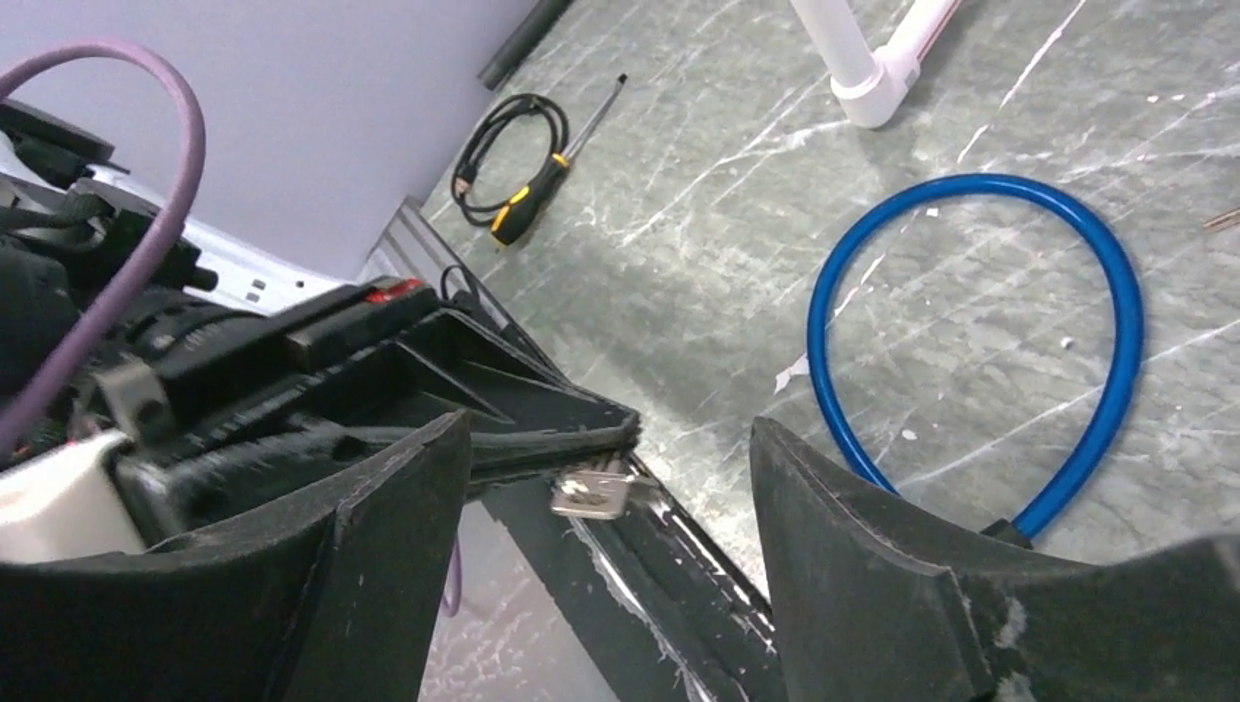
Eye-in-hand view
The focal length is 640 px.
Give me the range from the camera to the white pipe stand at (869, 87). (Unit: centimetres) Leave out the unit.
39.6

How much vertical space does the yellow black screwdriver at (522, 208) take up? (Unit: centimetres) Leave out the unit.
2.8

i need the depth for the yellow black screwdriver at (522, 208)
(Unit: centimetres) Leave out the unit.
60.5

